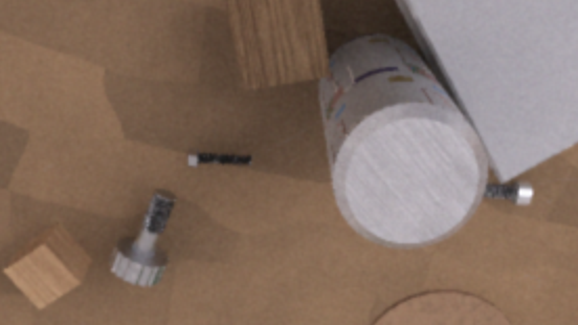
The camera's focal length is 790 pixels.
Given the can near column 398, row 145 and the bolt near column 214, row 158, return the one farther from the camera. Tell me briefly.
The bolt is further away.
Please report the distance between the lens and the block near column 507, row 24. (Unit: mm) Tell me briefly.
About 308 mm from the camera.
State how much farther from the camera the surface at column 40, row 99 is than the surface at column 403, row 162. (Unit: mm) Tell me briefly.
The surface at column 40, row 99 is farther by 131 mm.
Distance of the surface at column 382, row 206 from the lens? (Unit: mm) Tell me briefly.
It's 267 mm away.
